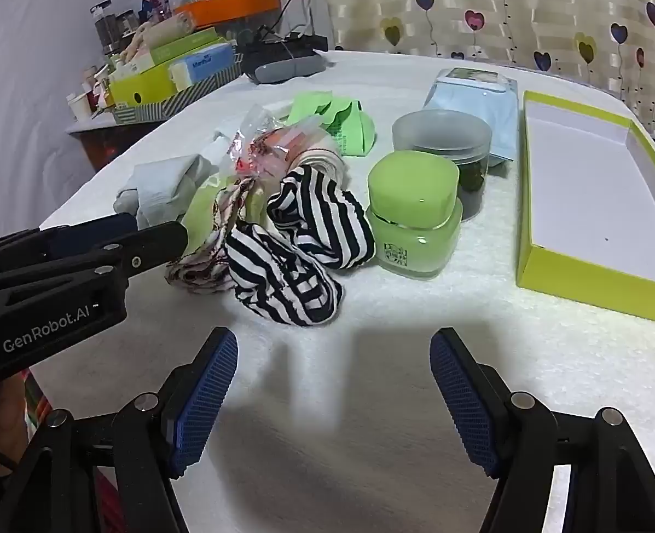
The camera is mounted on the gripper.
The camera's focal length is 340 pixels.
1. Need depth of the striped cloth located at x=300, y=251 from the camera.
19 cm
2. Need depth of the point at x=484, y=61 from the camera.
63 cm
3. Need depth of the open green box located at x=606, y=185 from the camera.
22 cm
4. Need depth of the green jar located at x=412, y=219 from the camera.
17 cm
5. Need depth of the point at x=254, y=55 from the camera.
50 cm
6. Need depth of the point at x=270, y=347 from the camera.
18 cm
